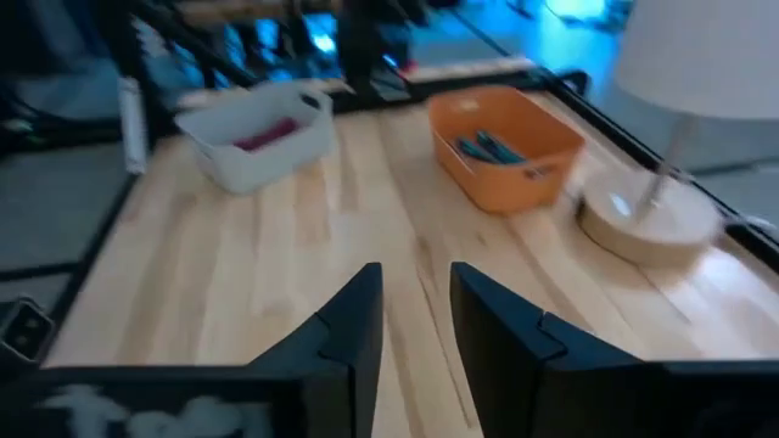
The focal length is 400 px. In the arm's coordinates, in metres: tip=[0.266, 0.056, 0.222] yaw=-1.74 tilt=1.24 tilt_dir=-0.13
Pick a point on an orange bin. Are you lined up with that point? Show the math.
Orange bin: at (506, 187)
Where the gripper would land if lowered straight down: below the picture
Error right in the picture: about 0.107 m
Error up in the picture: about 0.300 m
Picture right, in the arm's axes = (cos(yaw), sin(yaw)) = (cos(-1.74), sin(-1.74)) = (-0.168, -0.986)
Picture up, in the arm's axes = (-sin(yaw), cos(yaw)) = (0.986, -0.168)
Move = error right * picture right + error up * picture up = 0.107 * (-0.168, -0.986) + 0.300 * (0.986, -0.168) = (0.278, -0.156) m
Goal = tip + move = (0.266, 0.056) + (0.278, -0.156) = (0.544, -0.100) m
Distance to move = sqrt(0.278^2 + (-0.156)^2) = 0.319 m
Lined up (within 0.02 m)? 0.319 >= 0.02, so no
